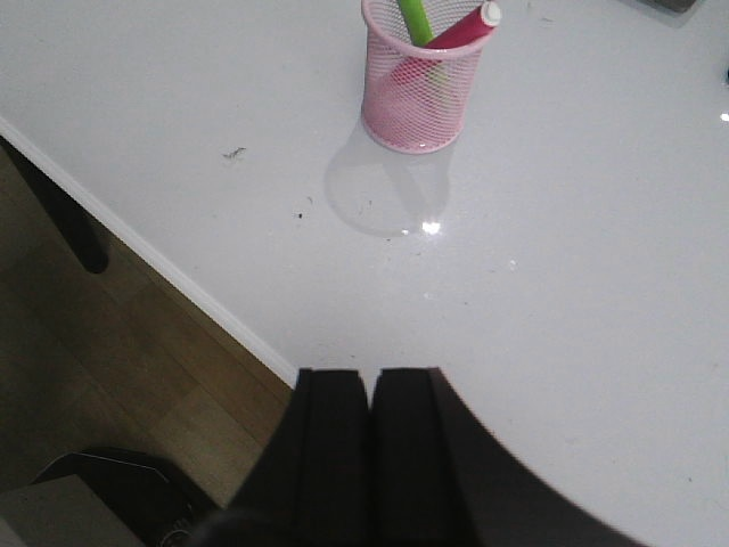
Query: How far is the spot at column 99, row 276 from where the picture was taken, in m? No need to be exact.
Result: about 1.24 m
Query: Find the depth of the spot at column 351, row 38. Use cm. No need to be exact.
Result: about 49 cm
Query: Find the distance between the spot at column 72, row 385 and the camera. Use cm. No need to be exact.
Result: about 112 cm
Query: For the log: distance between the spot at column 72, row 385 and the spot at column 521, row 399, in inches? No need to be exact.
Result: about 41 in
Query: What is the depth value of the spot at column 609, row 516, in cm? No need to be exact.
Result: about 31 cm
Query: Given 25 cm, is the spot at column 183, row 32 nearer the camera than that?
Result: no
